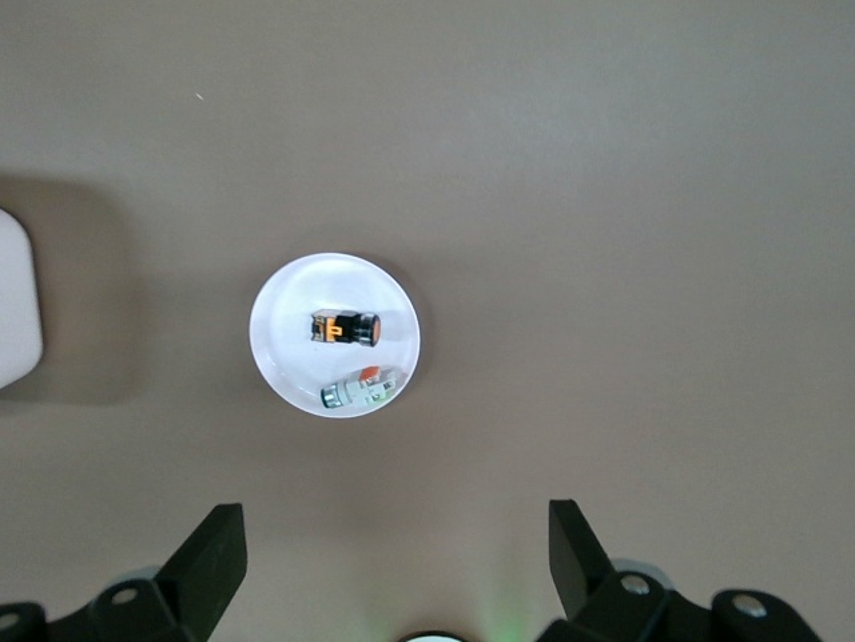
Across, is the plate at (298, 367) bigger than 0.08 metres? Yes.
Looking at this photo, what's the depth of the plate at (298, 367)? That's 0.579 metres.
